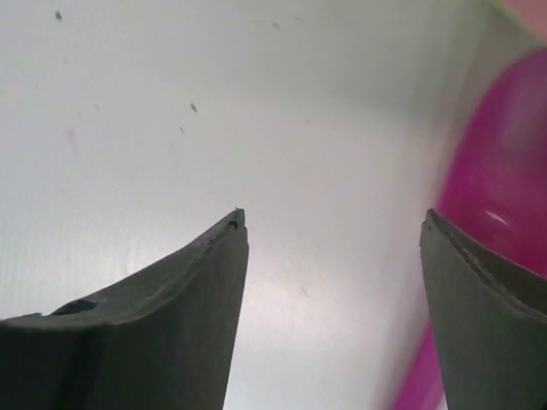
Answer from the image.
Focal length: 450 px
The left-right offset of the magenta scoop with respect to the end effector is 98 millimetres to the right.
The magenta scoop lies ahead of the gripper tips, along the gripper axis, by 66 millimetres.
